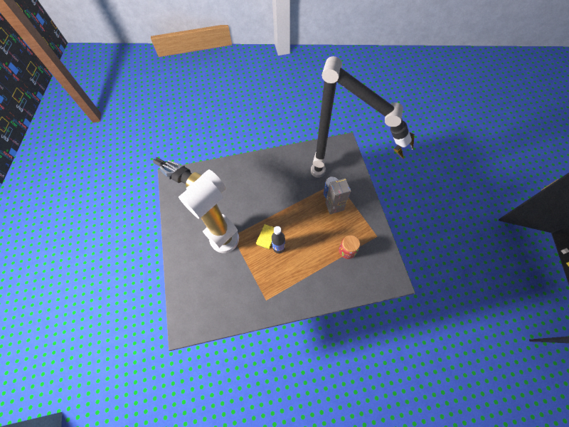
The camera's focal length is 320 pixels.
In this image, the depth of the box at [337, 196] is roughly 1.40 m.
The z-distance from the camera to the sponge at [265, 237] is 1.50 m.
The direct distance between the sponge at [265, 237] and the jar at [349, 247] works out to 0.39 m.
